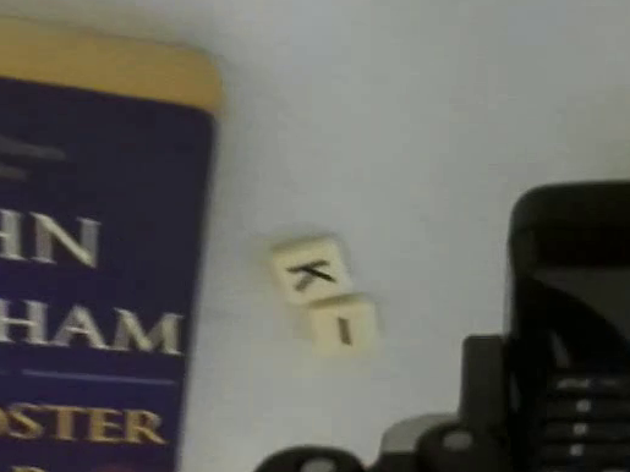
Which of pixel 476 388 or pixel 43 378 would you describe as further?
pixel 43 378

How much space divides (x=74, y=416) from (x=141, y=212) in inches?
2.83

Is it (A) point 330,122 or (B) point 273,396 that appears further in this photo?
(B) point 273,396

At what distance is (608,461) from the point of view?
0.16m

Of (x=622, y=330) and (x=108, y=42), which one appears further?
(x=108, y=42)

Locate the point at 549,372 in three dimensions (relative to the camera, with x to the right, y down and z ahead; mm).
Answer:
(39, 23, 145)

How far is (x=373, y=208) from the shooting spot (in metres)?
0.25

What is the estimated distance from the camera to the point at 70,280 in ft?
0.76

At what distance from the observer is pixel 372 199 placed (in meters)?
0.25

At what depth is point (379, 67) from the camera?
0.751 ft

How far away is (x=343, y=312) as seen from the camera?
0.27 m

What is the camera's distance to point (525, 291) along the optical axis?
139mm

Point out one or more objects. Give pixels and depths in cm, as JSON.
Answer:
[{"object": "table", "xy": [562, 14], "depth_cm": 21.9}]

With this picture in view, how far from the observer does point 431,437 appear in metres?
0.12

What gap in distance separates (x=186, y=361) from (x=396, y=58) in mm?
97

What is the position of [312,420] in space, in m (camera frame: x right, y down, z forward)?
(0.000, 0.062, 0.303)

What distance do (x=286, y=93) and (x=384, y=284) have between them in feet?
0.22

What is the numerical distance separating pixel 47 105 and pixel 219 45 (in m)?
0.04
